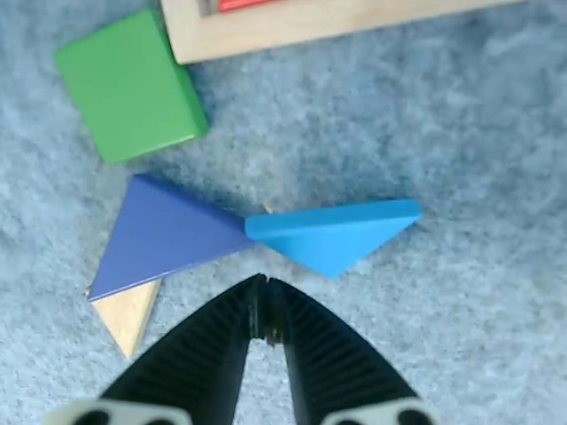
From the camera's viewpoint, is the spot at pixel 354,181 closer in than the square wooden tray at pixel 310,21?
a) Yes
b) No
b)
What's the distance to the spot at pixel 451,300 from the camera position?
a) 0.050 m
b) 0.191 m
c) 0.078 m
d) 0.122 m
d)
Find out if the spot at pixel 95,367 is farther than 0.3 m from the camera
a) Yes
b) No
b)
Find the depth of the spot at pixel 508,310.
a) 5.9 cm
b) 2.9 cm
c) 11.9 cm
c)
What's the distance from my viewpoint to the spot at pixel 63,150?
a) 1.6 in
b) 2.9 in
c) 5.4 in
c)
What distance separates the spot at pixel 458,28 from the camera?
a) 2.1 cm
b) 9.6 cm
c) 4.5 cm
b)
